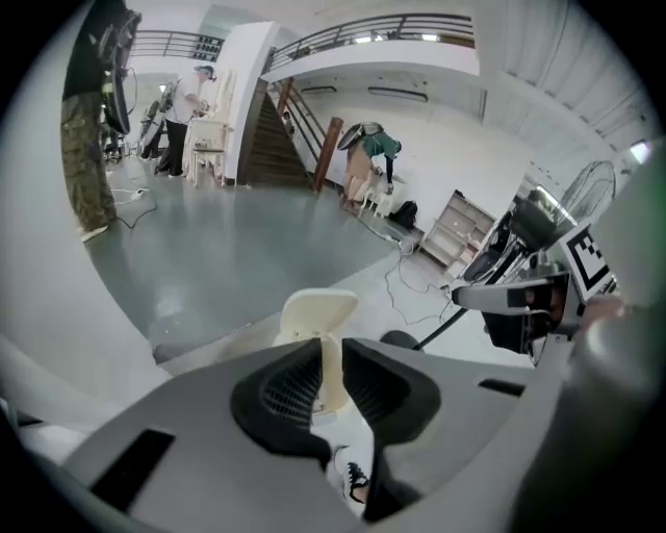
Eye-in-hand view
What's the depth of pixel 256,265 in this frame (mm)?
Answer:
Roughly 797 millimetres from the viewpoint.
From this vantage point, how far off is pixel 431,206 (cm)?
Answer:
264.1 centimetres or so.
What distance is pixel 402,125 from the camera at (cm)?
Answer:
Roughly 245.2 centimetres from the viewpoint.
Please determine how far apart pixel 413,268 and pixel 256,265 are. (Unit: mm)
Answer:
Approximately 2120 millimetres.
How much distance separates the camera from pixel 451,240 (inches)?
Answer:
I'd estimate 97.2 inches.
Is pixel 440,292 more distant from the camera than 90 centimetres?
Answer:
Yes.
